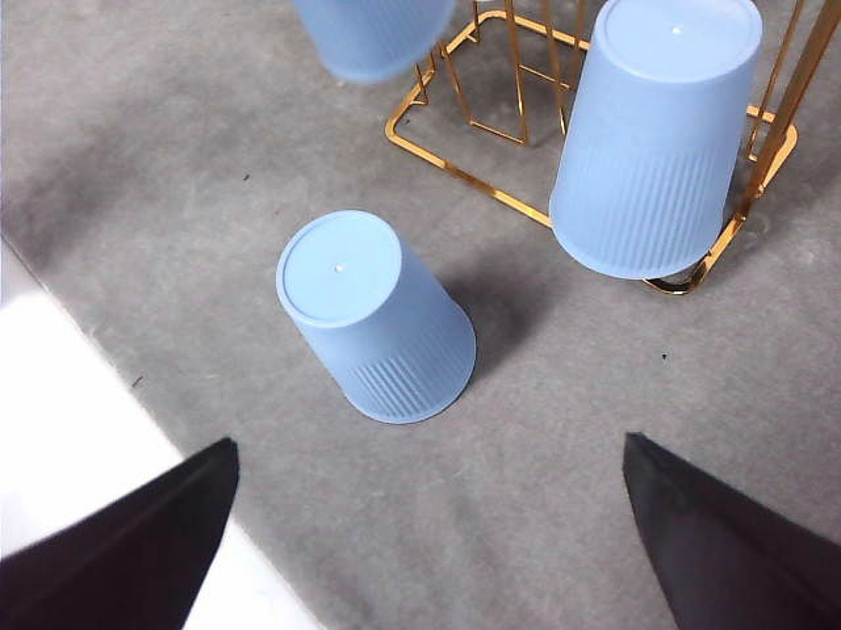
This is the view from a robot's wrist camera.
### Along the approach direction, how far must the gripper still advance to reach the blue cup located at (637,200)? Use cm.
roughly 14.1 cm

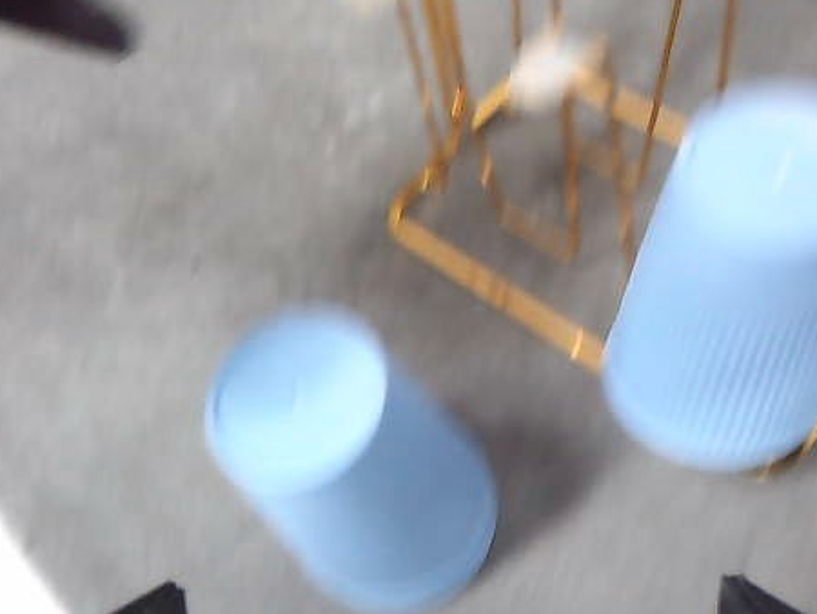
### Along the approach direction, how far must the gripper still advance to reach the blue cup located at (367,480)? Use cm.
roughly 10.9 cm

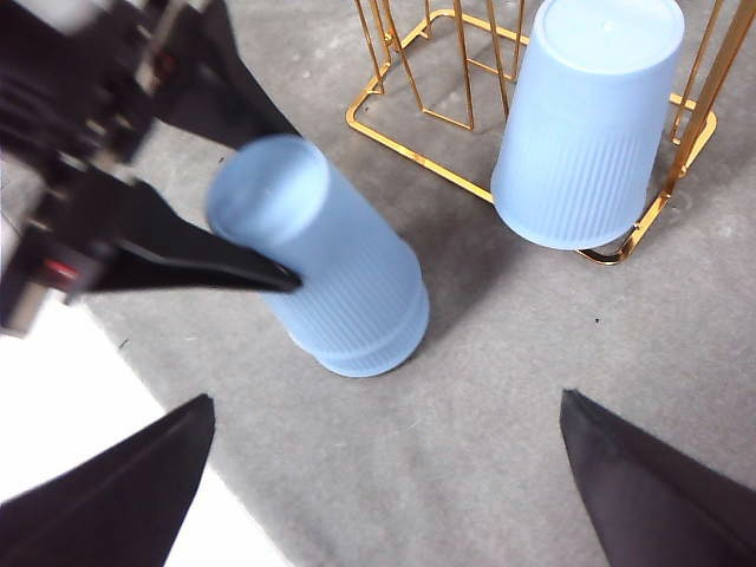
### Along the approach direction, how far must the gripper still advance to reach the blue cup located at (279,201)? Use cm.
roughly 10.5 cm

